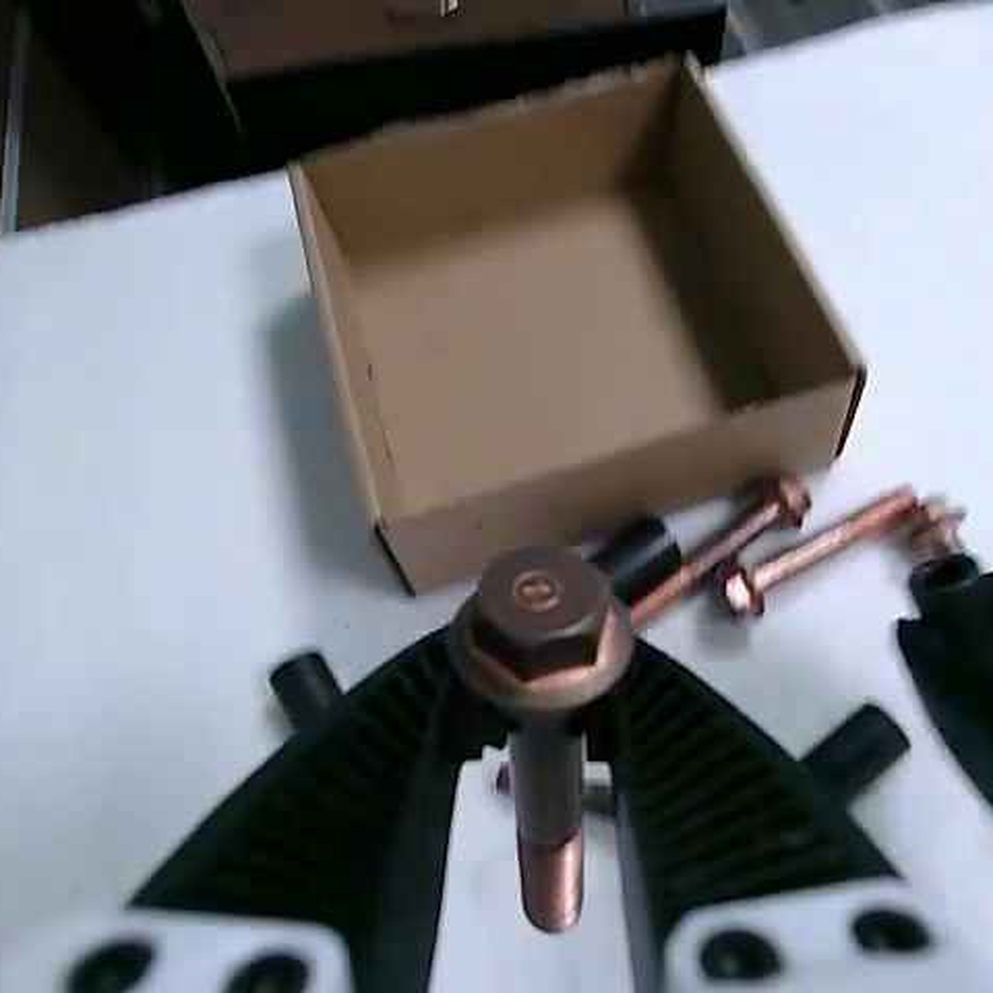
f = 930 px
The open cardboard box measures 0.159 m across.
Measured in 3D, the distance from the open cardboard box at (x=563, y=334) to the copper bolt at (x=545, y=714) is 0.275 m.
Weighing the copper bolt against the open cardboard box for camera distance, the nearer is the copper bolt.
